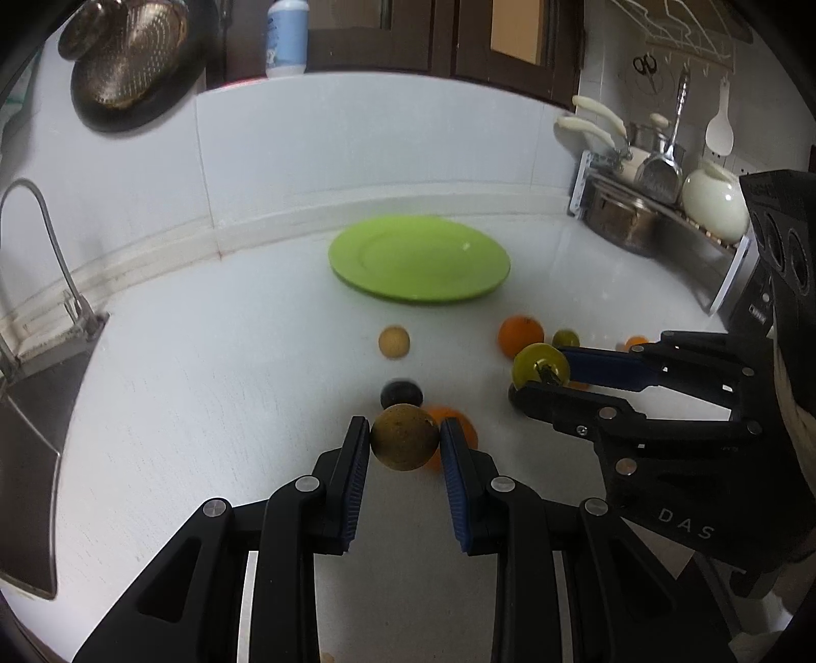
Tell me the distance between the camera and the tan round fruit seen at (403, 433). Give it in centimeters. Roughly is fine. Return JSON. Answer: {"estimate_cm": 11}
